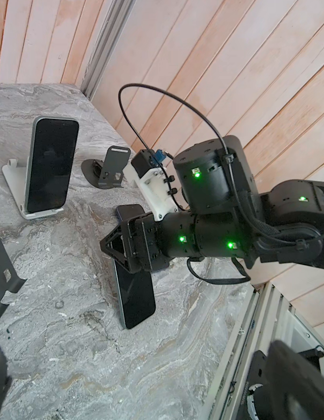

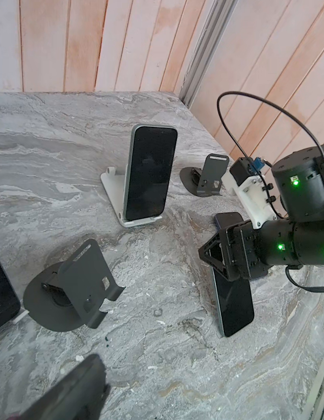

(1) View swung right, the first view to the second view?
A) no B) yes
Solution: A
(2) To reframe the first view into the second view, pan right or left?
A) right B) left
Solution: B
